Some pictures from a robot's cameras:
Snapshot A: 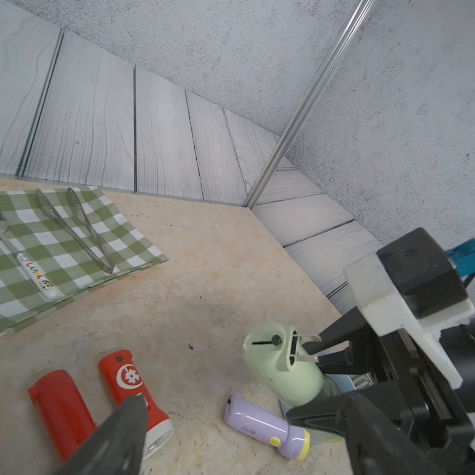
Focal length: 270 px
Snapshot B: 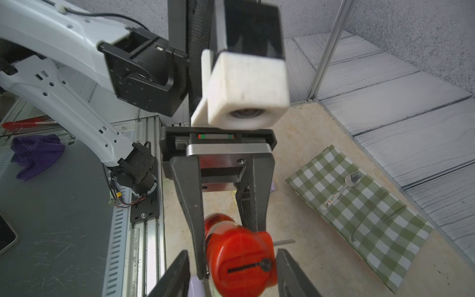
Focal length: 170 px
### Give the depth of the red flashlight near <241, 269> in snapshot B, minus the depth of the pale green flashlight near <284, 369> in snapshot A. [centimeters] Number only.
-9.0

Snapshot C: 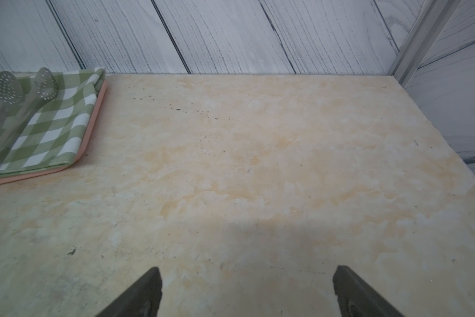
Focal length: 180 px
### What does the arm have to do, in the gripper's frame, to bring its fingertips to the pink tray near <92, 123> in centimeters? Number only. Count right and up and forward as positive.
(-22.1, 3.0, 18.3)

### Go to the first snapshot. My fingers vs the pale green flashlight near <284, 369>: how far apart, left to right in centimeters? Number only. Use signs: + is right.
3.1

